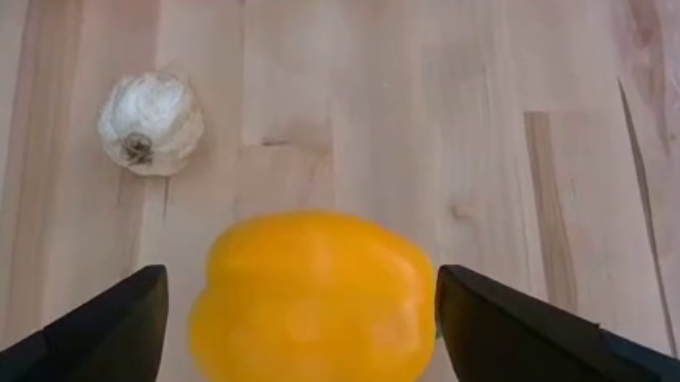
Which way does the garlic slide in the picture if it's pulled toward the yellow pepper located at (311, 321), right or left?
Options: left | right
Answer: right
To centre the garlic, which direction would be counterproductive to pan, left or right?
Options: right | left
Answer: right
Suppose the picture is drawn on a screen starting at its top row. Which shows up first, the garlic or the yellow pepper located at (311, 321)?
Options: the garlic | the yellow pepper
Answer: the garlic
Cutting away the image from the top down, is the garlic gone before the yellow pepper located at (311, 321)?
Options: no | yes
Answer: yes
